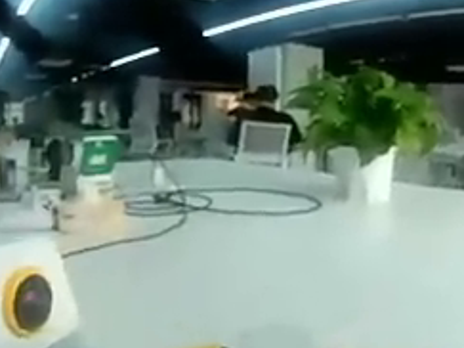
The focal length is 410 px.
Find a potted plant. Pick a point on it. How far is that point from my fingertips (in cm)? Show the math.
Where the fingertips would meet: at (313, 326), depth ≈ 12.8 cm
Potted plant: at (369, 117), depth ≈ 84.0 cm
Ahead = object depth - fingertip depth = 84.0 - 12.8 = 71.2 cm
Right of the fingertips ≈ 17.7 cm
Down from the fingertips ≈ -14.5 cm
Distance = √(ahead² + right² + down²) = √(71.2² + 17.7² + (-14.5)²) = 74.8 cm
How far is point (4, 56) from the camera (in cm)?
439.3
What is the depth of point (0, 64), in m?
4.35
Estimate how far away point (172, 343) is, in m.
0.31
